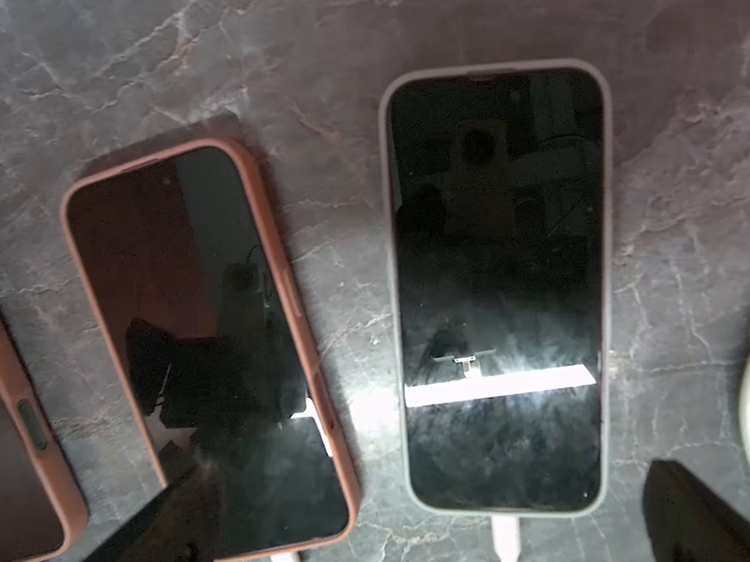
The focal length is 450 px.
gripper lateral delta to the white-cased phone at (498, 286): right by 0.024m
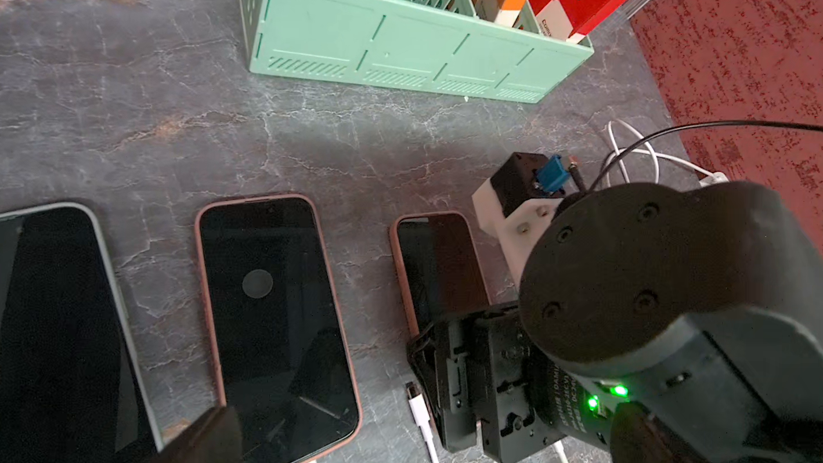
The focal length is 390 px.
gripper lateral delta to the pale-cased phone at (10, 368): left by 0.185m
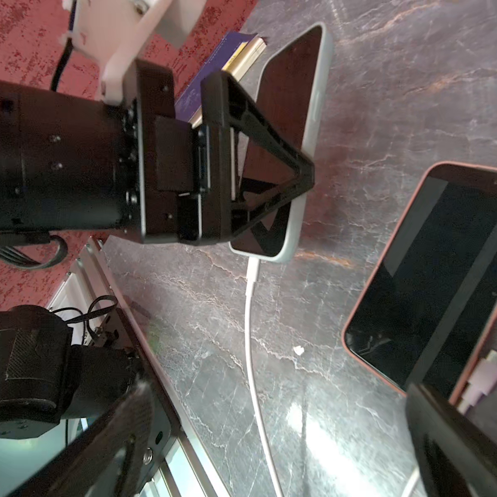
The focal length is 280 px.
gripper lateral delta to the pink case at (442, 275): right by 0.107m
